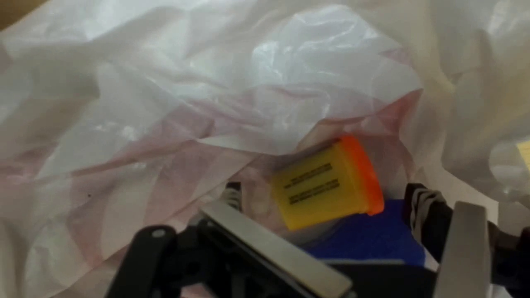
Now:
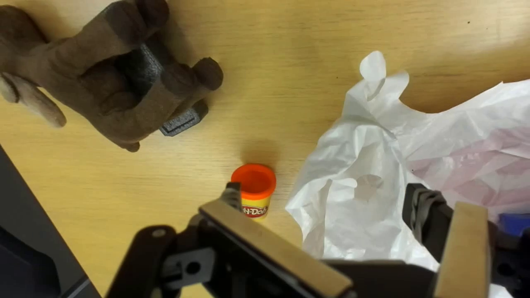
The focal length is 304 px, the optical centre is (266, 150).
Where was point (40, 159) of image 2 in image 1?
out of view
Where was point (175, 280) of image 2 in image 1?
on the gripper
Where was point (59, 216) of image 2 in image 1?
out of view
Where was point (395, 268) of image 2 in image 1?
on the gripper
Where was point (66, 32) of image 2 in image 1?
out of view
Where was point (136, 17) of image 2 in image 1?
out of view
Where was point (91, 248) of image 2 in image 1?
out of view
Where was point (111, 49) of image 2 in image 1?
out of view
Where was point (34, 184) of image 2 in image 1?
out of view
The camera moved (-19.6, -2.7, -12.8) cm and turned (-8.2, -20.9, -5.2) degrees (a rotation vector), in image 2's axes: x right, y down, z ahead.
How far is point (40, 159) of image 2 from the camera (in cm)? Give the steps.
Same point in image 1: out of view, so can't triangulate
Depth ≈ 41.3 cm
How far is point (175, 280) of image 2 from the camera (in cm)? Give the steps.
Same point in image 1: it moves with the camera, so can't triangulate
Depth ≈ 10.7 cm
